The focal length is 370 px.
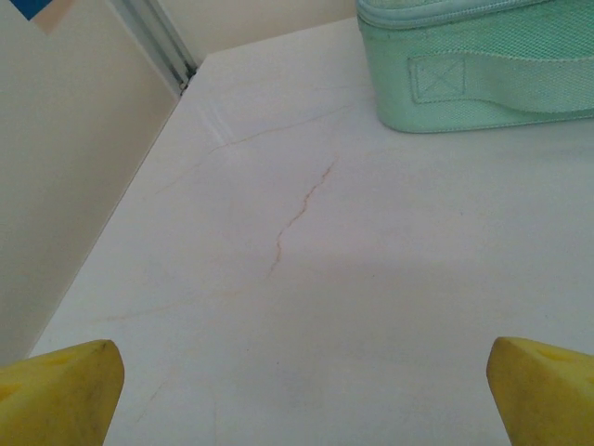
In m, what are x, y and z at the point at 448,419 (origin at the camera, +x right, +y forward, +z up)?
(0.066, 0.158, -0.086)

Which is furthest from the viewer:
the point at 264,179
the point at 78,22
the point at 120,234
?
the point at 78,22

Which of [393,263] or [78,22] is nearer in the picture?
[393,263]

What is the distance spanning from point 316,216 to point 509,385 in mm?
176

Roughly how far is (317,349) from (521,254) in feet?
0.387

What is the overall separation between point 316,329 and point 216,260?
9.4 centimetres

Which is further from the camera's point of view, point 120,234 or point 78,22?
point 78,22

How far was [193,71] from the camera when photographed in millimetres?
509

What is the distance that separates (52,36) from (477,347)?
1.485 feet

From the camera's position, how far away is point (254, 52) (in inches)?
17.05

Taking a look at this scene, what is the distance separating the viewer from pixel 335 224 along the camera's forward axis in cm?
24.2

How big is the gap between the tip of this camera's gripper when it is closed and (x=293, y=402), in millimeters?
108

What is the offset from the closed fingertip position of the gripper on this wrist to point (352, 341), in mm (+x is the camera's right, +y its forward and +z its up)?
(27, 99, -28)

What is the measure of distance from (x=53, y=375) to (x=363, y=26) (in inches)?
9.06

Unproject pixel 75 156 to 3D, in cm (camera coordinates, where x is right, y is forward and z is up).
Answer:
(-23.2, 37.9, 6.9)

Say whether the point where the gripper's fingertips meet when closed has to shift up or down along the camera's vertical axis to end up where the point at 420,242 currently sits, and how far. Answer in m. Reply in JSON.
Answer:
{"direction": "up", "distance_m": 0.023}

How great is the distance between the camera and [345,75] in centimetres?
33.8

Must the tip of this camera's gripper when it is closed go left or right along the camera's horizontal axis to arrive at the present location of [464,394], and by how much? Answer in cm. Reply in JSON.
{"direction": "right", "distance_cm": 7.3}

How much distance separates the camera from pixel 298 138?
12.13 inches

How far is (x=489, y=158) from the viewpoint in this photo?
22.8 cm

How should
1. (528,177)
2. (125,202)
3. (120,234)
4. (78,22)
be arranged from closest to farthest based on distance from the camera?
(528,177), (120,234), (125,202), (78,22)

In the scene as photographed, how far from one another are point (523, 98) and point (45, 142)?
0.401m

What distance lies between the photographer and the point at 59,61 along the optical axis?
1.204 ft

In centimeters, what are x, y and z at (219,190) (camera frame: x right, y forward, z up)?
(-6.5, 30.6, 2.7)

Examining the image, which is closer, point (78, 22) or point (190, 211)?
point (190, 211)

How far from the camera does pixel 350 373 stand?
0.603ft

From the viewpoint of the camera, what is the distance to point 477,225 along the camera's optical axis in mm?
206
